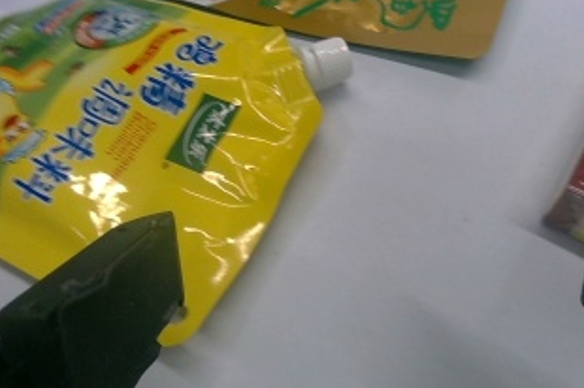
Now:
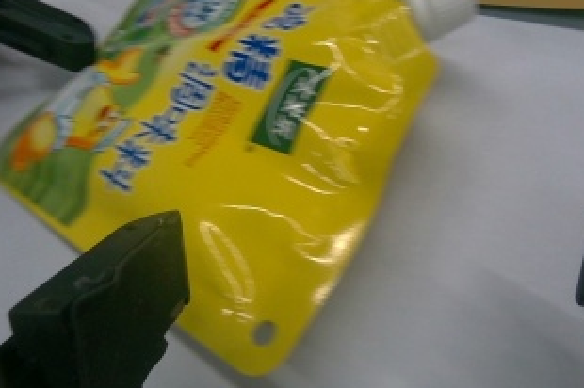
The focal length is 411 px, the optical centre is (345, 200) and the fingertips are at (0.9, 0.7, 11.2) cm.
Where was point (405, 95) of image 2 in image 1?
[299, 132]
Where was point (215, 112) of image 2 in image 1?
[132, 129]
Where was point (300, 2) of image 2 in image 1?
[210, 36]
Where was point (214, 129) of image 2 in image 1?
[131, 146]
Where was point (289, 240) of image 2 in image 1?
[196, 244]
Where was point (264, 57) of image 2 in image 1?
[180, 87]
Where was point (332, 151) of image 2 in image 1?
[238, 173]
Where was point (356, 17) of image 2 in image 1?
[260, 63]
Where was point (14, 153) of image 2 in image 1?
out of view
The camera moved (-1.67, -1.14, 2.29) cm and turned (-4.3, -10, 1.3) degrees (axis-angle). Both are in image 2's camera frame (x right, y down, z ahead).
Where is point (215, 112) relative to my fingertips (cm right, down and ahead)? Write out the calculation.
Same point in image 1: (132, 129)
Lens distortion: small
Corrected for the turn = (132, 129) rotated by (4.3, 10, -1.3) degrees = (212, 107)
Disparity in y = 107 - 112 = -5 px, too small to triangulate
Depth ~ 15.4 cm
Right of the camera = (x - centre x) * depth / focal length = (215 - 345) * 15.4 / 411 = -4.9 cm
Down from the camera = (y - centre y) * depth / focal length = (112 - 200) * 15.4 / 411 = -3.3 cm
From the fingertips = (right, down, depth) - fingertips = (-4.9, -3.3, 15.4) - (0.9, 0.7, 11.2) = (-5.8, -4.0, 4.2) cm
Between the fingers? no
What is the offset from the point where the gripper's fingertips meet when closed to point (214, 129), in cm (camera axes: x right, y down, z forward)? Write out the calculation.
Same point in image 1: (131, 146)
Lens distortion: small
Corrected for the turn = (131, 146) rotated by (4.3, 10, -1.3) degrees = (212, 123)
Disparity in y = 123 - 129 = -6 px, too small to triangulate
Depth ~ 15.1 cm
Right of the camera = (x - centre x) * depth / focal length = (214 - 345) * 15.1 / 411 = -4.8 cm
Down from the camera = (y - centre y) * depth / focal length = (129 - 200) * 15.1 / 411 = -2.6 cm
From the fingertips = (right, down, depth) - fingertips = (-4.8, -2.6, 15.1) - (0.9, 0.7, 11.2) = (-5.7, -3.3, 3.9) cm
Between the fingers? no
